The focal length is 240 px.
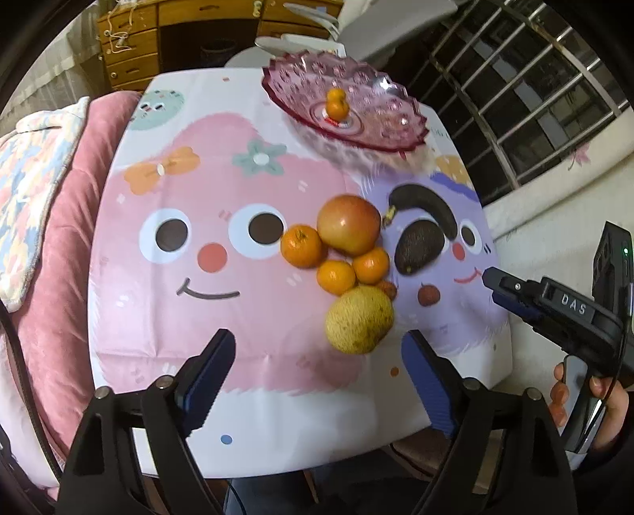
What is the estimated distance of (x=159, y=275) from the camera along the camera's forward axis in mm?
224

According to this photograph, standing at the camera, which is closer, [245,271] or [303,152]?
[245,271]

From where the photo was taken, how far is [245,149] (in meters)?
0.292

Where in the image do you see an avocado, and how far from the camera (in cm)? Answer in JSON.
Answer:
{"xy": [419, 246], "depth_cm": 27.3}

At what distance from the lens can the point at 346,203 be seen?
23.2cm

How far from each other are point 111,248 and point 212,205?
13.9 centimetres

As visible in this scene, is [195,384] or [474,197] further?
[474,197]

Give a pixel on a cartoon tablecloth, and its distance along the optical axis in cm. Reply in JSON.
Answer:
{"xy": [206, 300], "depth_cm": 23.3}

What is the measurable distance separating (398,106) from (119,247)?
48.3cm

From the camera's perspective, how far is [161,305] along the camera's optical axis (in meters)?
0.217

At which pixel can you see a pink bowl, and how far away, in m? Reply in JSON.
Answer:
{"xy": [390, 131], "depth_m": 0.348}

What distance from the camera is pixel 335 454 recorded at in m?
0.222

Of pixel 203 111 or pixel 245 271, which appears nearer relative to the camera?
pixel 245 271

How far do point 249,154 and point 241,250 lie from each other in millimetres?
137

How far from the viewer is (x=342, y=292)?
0.812ft

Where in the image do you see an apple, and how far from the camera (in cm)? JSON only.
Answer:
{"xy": [349, 223], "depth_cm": 22.8}

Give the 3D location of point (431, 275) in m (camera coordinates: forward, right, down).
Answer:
(0.320, 0.164, 0.010)

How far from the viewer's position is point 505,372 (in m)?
0.326

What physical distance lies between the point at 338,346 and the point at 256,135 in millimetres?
293

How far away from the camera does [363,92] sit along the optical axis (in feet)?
1.199

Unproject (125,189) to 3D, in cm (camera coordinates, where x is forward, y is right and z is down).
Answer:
(23.1, -24.6, -10.2)

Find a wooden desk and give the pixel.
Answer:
(174, 35)

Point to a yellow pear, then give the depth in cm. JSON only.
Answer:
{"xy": [359, 320], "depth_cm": 21.0}
